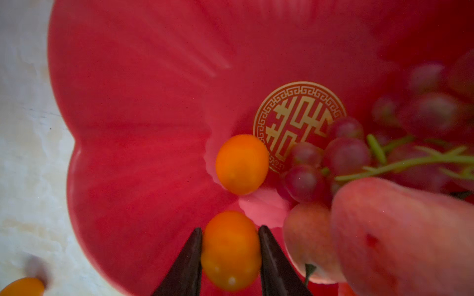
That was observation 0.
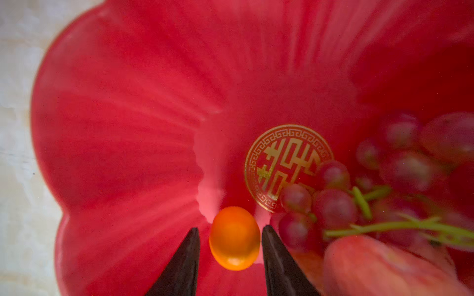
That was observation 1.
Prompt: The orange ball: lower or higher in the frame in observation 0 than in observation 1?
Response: higher

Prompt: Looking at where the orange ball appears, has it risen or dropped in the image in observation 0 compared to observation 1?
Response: risen

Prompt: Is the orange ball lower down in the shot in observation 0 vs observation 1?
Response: no

